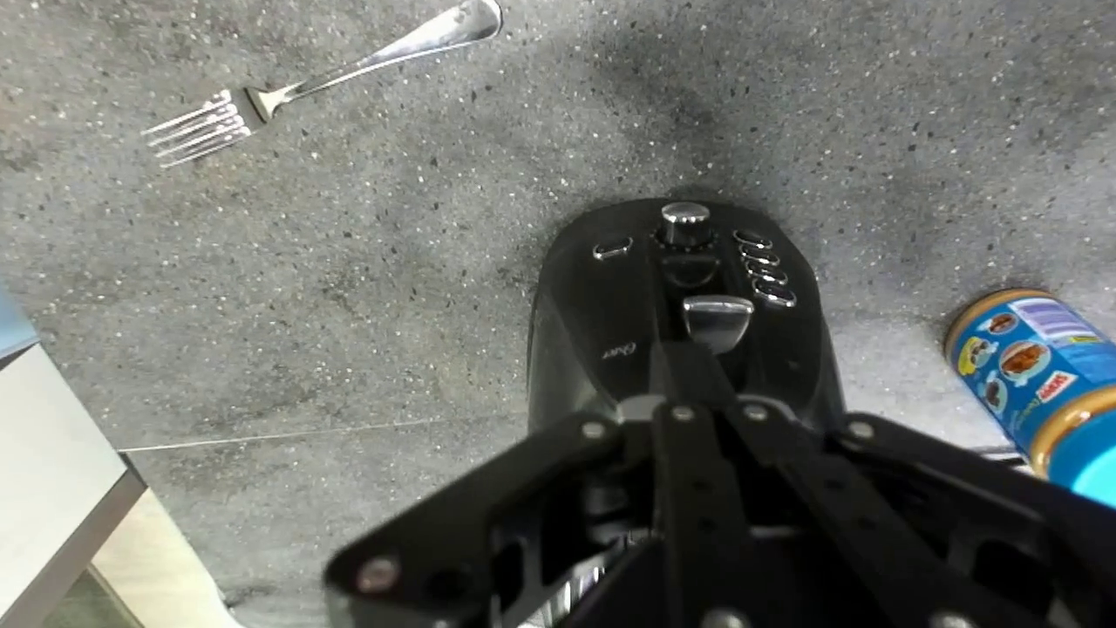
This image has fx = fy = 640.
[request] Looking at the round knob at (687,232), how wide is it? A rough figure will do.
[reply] 2 cm
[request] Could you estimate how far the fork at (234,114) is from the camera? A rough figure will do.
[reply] 34 cm
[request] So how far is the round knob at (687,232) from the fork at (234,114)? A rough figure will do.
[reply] 25 cm
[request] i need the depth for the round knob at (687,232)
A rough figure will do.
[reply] 30 cm
